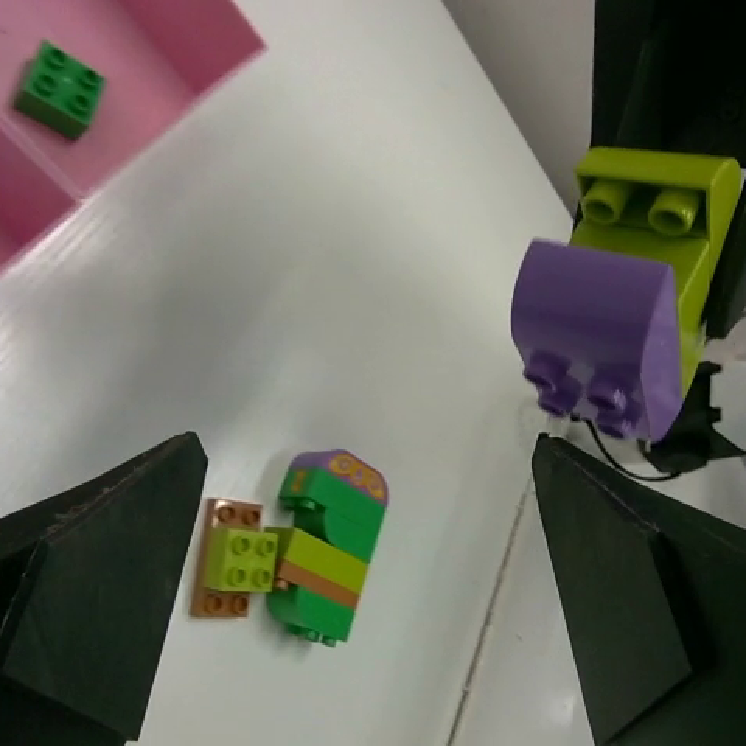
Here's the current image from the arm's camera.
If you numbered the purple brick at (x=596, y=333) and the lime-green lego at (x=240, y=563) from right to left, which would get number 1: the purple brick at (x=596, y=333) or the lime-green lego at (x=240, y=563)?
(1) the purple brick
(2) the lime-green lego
1
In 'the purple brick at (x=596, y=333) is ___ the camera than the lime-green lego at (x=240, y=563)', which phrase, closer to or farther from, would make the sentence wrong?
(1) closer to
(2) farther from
2
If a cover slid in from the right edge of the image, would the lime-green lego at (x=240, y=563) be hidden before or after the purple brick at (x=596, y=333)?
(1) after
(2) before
1
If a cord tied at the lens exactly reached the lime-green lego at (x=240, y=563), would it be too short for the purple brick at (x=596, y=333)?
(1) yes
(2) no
2
